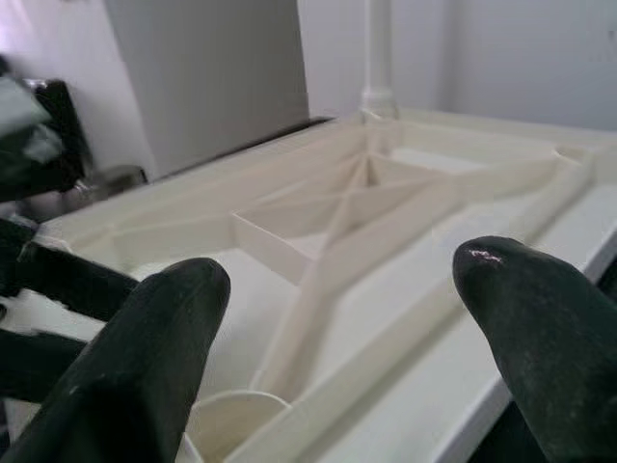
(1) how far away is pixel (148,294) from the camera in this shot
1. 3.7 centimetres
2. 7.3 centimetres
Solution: 2
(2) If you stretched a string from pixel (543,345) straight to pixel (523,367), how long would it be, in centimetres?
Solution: 0.8 centimetres
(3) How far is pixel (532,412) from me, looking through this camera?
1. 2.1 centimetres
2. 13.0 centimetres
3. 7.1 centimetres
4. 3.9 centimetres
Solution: 3
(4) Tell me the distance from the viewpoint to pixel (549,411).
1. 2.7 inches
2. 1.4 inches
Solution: 1
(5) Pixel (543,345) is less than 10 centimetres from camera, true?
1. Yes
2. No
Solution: 1
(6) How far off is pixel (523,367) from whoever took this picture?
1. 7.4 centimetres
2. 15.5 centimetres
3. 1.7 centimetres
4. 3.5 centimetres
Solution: 1
